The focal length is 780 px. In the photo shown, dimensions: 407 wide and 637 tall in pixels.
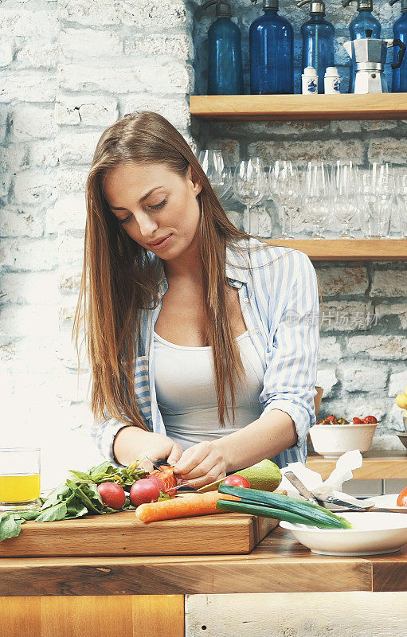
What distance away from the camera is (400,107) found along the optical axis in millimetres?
2746

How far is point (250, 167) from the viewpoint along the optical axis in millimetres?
2723

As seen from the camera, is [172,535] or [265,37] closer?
[172,535]

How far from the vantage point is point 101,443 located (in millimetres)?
1805

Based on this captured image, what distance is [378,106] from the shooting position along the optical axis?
9.01ft

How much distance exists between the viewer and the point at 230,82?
2.84 meters

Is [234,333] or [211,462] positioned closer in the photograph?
[211,462]

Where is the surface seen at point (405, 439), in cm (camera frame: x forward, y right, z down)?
(274, 71, 43)

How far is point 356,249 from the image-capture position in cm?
269

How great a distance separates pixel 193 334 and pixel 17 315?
1.26 m

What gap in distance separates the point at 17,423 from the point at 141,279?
120 cm

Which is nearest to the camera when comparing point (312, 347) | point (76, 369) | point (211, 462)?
point (211, 462)

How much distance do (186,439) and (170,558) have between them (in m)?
0.78

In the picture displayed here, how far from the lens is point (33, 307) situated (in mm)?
2943

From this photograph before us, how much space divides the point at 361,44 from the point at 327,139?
1.29 feet

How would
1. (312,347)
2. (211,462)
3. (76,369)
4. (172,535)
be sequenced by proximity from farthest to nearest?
(76,369), (312,347), (211,462), (172,535)

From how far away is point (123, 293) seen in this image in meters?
1.93

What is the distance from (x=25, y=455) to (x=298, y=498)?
47 cm

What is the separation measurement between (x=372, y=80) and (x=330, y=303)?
2.71ft

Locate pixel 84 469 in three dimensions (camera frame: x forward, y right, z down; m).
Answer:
(2.68, -0.41, 0.52)

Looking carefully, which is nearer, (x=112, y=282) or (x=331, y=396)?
(x=112, y=282)

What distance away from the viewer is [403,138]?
2990 mm

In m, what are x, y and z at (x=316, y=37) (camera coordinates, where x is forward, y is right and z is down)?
(2.85, 0.41, -1.03)
